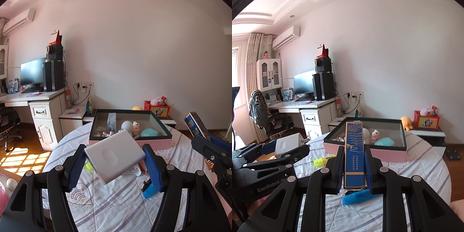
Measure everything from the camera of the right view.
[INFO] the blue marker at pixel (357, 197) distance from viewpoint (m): 0.19
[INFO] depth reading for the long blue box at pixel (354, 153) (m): 0.10
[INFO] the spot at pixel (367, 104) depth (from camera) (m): 1.55
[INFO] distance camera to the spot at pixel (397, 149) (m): 0.29
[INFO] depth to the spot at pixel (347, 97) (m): 1.61
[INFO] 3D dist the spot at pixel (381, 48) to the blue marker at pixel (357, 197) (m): 1.57
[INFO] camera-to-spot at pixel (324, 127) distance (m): 1.37
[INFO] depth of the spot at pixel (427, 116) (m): 1.09
